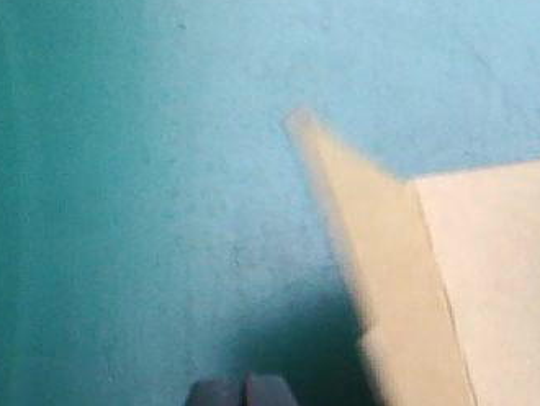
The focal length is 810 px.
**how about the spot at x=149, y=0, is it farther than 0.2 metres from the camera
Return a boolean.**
True

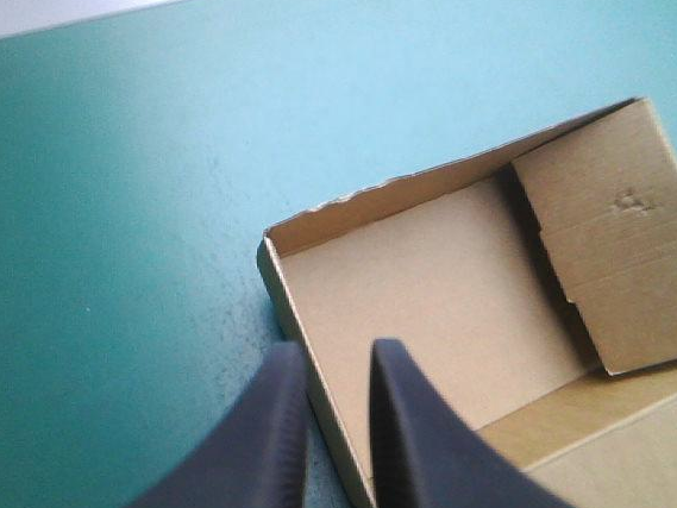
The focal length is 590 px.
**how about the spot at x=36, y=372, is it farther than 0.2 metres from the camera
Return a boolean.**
True

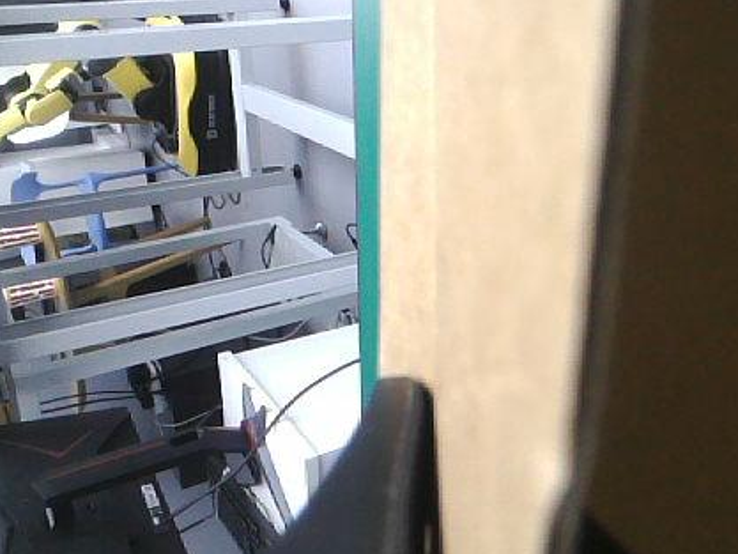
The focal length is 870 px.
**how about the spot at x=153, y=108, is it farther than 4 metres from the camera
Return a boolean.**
False

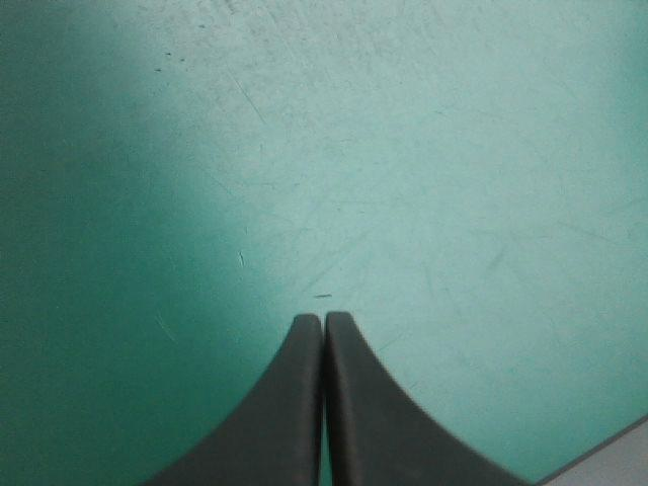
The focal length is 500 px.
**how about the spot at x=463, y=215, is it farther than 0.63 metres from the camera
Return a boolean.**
False

